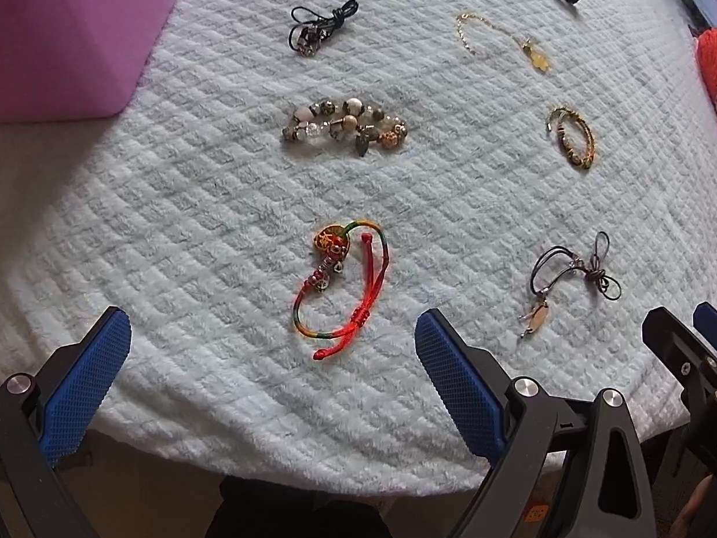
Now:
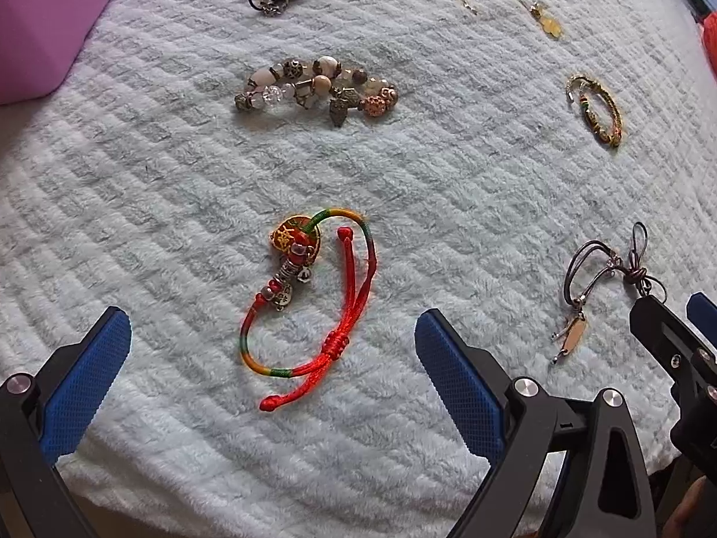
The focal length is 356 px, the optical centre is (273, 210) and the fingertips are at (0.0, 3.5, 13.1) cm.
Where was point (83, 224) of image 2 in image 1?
[163, 228]
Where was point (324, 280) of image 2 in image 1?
[351, 270]
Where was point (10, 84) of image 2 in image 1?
[83, 106]
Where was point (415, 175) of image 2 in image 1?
[418, 195]
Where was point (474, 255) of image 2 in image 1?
[459, 254]
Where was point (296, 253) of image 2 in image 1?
[334, 252]
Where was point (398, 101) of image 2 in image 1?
[407, 135]
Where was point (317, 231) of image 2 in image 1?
[348, 236]
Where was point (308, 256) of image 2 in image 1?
[342, 254]
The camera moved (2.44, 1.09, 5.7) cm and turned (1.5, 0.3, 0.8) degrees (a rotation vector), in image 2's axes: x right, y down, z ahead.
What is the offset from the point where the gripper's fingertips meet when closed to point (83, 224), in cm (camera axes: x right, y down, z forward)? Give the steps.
Match in image 1: (163, 228)
Lens distortion: too large to triangulate
Depth: about 15.7 cm
Right of the camera: about -9.3 cm
Down from the camera: about 0.7 cm
From the fingertips = (right, down, depth) - fingertips = (-9.3, 0.7, 15.7) - (0.0, 3.5, 13.1) = (-9.3, -2.8, 2.6) cm
Would closing now pinch that exact spot? no
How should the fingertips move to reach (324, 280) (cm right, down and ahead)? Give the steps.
Match in image 1: (351, 270)
Lens distortion: too large to triangulate
Depth: about 14.6 cm
Right of the camera = (x - centre x) * depth / focal length = (324 - 273) * 14.6 / 356 = 2.1 cm
Down from the camera = (y - centre y) * depth / focal length = (280 - 210) * 14.6 / 356 = 2.9 cm
From the fingertips = (right, down, depth) - fingertips = (2.1, 2.9, 14.6) - (0.0, 3.5, 13.1) = (2.1, -0.6, 1.5) cm
Would closing now pinch that exact spot? no
